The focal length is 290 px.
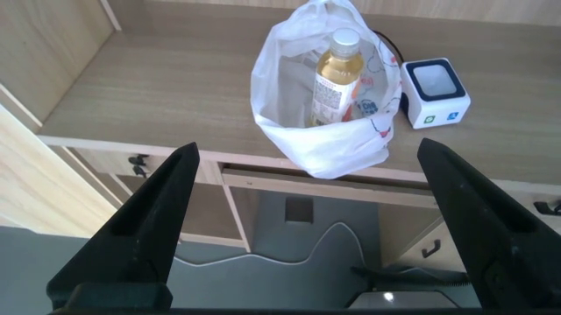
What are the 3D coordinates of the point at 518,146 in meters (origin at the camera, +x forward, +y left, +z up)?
(0.508, -0.417, 0.032)

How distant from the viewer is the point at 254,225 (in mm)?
1117

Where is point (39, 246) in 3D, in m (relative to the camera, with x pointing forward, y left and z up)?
(1.120, 0.933, -0.317)

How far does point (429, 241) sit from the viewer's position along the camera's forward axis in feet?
2.499

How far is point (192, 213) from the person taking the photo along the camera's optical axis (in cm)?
104.2

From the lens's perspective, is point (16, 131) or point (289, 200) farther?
point (289, 200)

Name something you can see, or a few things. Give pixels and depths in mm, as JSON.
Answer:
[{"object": "bag", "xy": [320, 96], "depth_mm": 453}, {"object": "scanner", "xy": [436, 90], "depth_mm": 501}]

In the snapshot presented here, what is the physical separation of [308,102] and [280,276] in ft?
2.379

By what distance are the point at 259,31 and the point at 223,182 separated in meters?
0.369

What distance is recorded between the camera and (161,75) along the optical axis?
596 mm

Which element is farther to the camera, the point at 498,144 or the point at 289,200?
the point at 289,200

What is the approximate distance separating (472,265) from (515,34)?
2.811 ft

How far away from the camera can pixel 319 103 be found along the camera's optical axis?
1.528ft

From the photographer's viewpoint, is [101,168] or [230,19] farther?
[230,19]

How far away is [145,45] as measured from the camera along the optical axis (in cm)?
65.5

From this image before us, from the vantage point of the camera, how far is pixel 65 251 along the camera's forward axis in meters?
1.110

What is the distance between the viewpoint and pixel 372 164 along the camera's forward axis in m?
0.463

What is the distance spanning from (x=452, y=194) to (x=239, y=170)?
0.502 meters
